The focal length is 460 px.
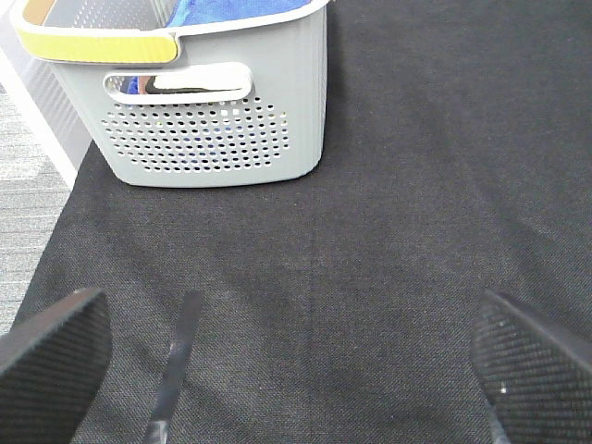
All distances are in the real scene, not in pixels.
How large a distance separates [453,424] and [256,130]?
0.926 feet

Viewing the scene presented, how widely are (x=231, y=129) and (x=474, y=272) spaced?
0.249 m

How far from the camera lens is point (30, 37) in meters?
0.345

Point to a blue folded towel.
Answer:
(232,10)

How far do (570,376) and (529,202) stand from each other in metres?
0.401

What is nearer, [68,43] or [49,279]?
[68,43]

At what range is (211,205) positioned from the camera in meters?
0.474

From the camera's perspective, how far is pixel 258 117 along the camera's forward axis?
0.408 metres

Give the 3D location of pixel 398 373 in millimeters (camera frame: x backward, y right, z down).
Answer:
(-347, 79, 130)

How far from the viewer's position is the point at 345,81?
1.922 feet

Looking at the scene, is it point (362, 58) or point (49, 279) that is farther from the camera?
point (362, 58)

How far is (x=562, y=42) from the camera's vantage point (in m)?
0.601

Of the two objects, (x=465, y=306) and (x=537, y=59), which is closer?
(x=465, y=306)

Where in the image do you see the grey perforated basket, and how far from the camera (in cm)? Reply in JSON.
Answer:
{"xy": [214, 121], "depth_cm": 40.8}

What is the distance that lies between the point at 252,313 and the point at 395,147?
0.241m

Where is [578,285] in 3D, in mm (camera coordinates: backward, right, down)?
(-383, 236, 70)

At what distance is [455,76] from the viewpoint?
576 mm

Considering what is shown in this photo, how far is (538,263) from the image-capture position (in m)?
0.400

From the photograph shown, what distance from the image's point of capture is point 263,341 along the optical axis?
0.372 meters
